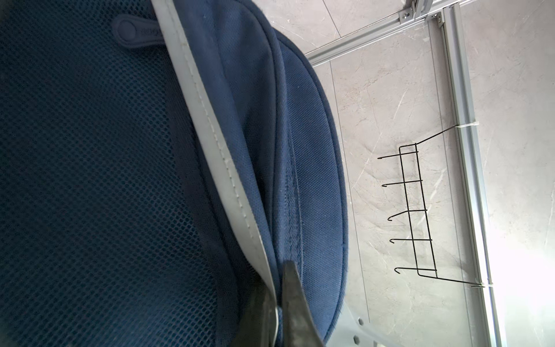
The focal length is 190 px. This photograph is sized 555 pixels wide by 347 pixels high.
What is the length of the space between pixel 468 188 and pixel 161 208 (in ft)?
2.145

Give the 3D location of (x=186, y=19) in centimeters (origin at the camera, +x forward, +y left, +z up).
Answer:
(7.5, 3.5, 5.4)

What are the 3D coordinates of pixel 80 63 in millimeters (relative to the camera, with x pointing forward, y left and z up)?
(80, 81, 40)

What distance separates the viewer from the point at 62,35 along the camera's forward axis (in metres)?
0.079

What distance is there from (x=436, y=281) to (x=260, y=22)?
0.742m

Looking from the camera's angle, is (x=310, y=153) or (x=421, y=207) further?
(x=421, y=207)

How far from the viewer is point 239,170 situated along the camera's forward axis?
81mm

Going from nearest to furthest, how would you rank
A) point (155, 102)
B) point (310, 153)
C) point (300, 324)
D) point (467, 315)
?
point (300, 324) < point (155, 102) < point (310, 153) < point (467, 315)

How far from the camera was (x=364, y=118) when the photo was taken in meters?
0.600

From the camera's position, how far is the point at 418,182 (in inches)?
21.56

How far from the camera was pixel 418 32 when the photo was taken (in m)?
0.515

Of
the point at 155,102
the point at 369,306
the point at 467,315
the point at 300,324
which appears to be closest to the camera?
the point at 300,324

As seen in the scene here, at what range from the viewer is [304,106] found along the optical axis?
0.389ft

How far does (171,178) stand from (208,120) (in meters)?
0.034

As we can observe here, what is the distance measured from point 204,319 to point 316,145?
104 millimetres

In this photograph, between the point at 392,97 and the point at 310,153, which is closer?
the point at 310,153

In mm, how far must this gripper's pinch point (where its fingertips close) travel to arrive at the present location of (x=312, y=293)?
30

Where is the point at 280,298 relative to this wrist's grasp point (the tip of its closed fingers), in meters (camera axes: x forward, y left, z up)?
(-0.013, -0.002, -0.001)

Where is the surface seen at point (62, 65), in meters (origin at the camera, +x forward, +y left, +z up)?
(0.078, 0.087, 0.038)

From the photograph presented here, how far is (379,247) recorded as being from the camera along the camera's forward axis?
2.013 ft

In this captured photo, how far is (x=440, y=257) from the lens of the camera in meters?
0.537

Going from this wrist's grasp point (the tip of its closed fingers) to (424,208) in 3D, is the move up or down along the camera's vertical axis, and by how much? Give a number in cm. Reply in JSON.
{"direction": "down", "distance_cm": 5.7}

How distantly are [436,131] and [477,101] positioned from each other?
0.096m

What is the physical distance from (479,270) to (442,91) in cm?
43.5

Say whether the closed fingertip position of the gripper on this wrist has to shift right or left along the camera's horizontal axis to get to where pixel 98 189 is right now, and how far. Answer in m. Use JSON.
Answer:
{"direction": "left", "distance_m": 0.074}

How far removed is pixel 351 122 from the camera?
24.41 inches

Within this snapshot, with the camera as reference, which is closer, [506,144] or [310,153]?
[310,153]
